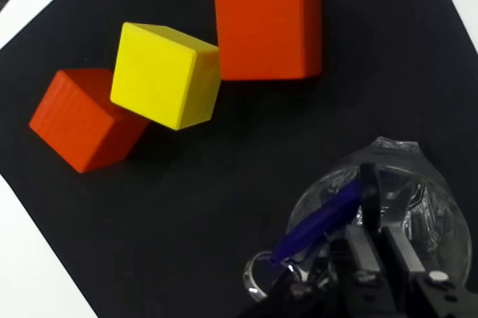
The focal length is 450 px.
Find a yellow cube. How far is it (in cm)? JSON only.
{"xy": [165, 87], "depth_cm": 27.1}
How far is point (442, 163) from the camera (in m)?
0.29
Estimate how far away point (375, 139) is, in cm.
29.7
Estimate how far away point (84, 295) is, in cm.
41.2
